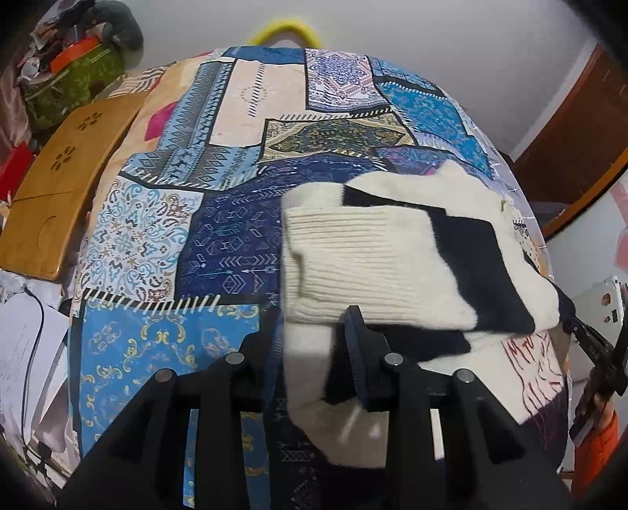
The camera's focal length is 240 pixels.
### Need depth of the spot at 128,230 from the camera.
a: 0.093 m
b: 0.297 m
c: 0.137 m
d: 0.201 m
d

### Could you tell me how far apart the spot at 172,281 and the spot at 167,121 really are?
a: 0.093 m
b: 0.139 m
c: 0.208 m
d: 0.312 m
d

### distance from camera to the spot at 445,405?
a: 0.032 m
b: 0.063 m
b

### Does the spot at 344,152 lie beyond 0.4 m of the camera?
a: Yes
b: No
b

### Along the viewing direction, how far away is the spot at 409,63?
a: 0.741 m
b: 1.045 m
b

